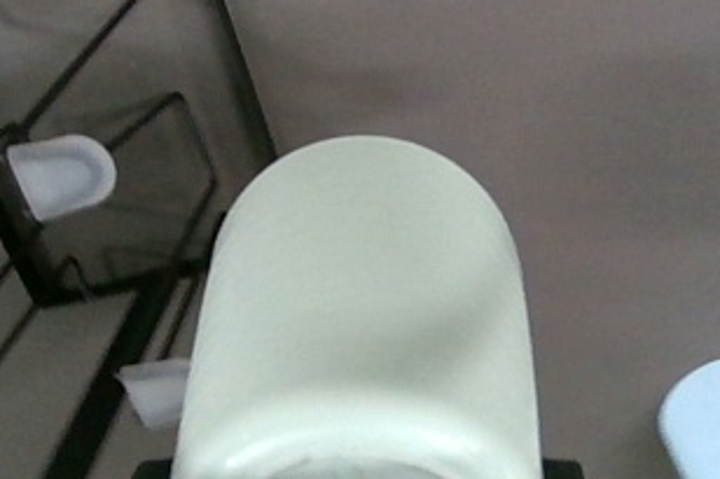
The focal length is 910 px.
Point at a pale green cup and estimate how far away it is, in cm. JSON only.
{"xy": [354, 417], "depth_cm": 12.6}
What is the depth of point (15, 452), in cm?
48.2
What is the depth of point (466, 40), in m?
0.37
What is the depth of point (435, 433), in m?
0.13
